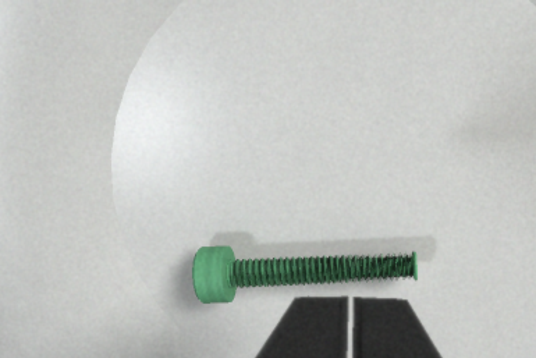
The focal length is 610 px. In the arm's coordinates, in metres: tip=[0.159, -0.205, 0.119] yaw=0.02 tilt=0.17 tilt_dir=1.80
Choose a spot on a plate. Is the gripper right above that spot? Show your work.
Plate: at (361, 135)
Spot straight below the gripper: (361, 188)
Error right in the image ≈ -0.001 m
Error up in the image ≈ 0.014 m
Image right, in the arm's axes = (cos(yaw), sin(yaw)) = (cos(0.02), sin(0.02)) = (1.000, 0.020)
Image up, in the arm's axes = (-sin(yaw), cos(yaw)) = (-0.020, 1.000)
Move = error right · image right + error up · image up = -0.001 · (1.000, 0.020) + 0.014 · (-0.020, 1.000) = (-0.001, 0.014) m
Goal = tip + move = (0.159, -0.205) + (-0.001, 0.014) = (0.158, -0.191) m
Length of the move = √((-0.001)² + 0.014²) = 0.014 m
Lined up (within 0.02 m)? 0.014 < 0.02, so yes
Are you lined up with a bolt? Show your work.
Bolt: at (229, 275)
Spot straight below the gripper: (361, 188)
Error right in the image ≈ -0.034 m
Error up in the image ≈ -0.020 m
Image right, in the arm's axes = (cos(yaw), sin(yaw)) = (cos(0.02), sin(0.02)) = (1.000, 0.020)
Image up, in the arm's axes = (-sin(yaw), cos(yaw)) = (-0.020, 1.000)
Move = error right · image right + error up · image up = -0.034 · (1.000, 0.020) + (-0.020) · (-0.020, 1.000) = (-0.034, -0.021) m
Goal = tip + move = (0.159, -0.205) + (-0.034, -0.021) = (0.125, -0.226) m
Length of the move = √((-0.034)² + (-0.021)²) = 0.040 m
Lined up (within 0.02 m)? 0.040 ≥ 0.02, so no
